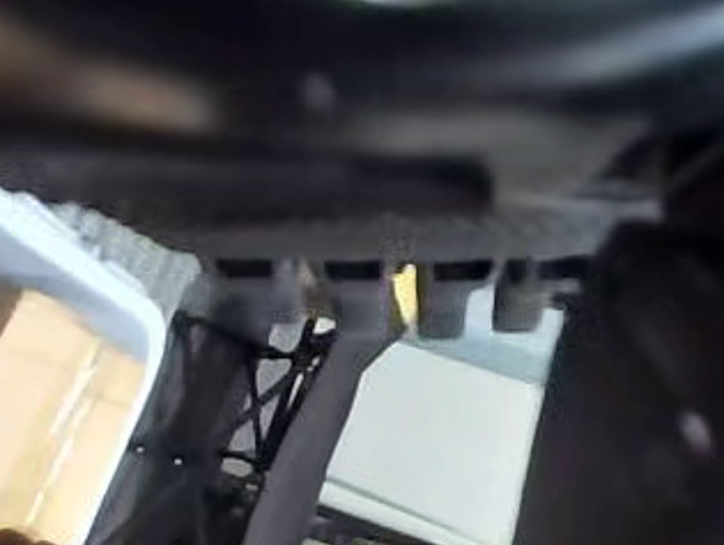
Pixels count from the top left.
Q: In terms of distance from the camera, by what margin does the spot at 90,444 exceed the spot at 210,132?
(1) 62 centimetres
(2) 39 centimetres
(3) 99 centimetres
A: 2
Q: distance camera the spot at 191,109
(1) 5 centimetres
(2) 2 centimetres
(3) 3 centimetres
A: 1
Q: In this picture, how far from the camera is the spot at 424,104?
(1) 11 centimetres
(2) 5 centimetres
(3) 22 centimetres
(4) 2 centimetres
A: 2
Q: Work out how far the spot at 286,100 is from the camera's viewpoint.
(1) 54 centimetres
(2) 5 centimetres
(3) 11 centimetres
(4) 25 centimetres
A: 2
Q: What's the z-distance of the spot at 543,212 from the camera?
(1) 13 centimetres
(2) 5 centimetres
(3) 6 centimetres
(4) 9 centimetres
A: 3
Q: If you measured straight from the spot at 543,212 to the spot at 286,100 with a ruler, what would you get?
(1) 3 centimetres
(2) 9 centimetres
(3) 5 centimetres
A: 1
Q: depth from camera for the spot at 175,178
A rough figure will do.
A: 6 centimetres.
